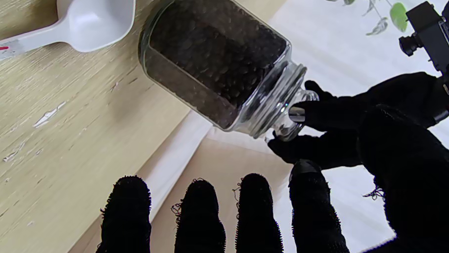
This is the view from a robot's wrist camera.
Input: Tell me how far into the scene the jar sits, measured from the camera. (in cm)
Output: Approximately 24.1cm
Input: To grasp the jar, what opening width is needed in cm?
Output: Approximately 10.9cm
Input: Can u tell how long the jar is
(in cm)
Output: Approximately 15.3cm
